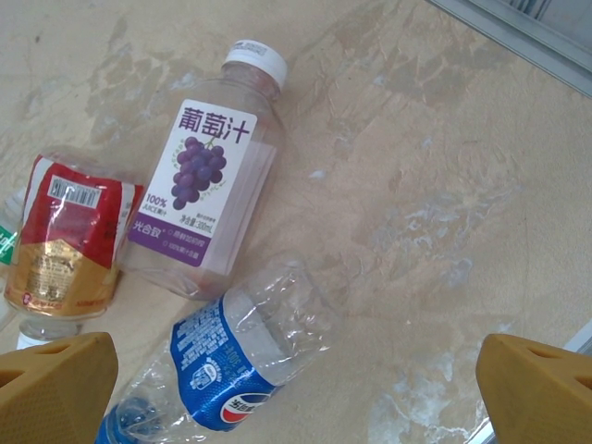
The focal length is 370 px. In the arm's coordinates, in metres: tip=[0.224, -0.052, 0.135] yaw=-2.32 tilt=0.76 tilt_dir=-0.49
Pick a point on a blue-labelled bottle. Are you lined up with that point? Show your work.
Blue-labelled bottle: at (230, 371)
Going straight down, the gripper lands at: (339, 335)
Error right in the image ≈ -0.052 m
Error up in the image ≈ -0.017 m
Image right, in the arm's axes = (cos(yaw), sin(yaw)) = (cos(-2.32), sin(-2.32)) = (-0.681, -0.732)
Image up, in the arm's axes = (-sin(yaw), cos(yaw)) = (0.732, -0.681)
Move = error right * image right + error up * image up = -0.052 * (-0.681, -0.732) + (-0.017) * (0.732, -0.681) = (0.023, 0.050) m
Target = tip + move = (0.224, -0.052) + (0.023, 0.050) = (0.247, -0.002) m
Distance to move = sqrt(0.023^2 + 0.050^2) = 0.055 m
Lined up (within 0.02 m)? 0.055 >= 0.02, so no
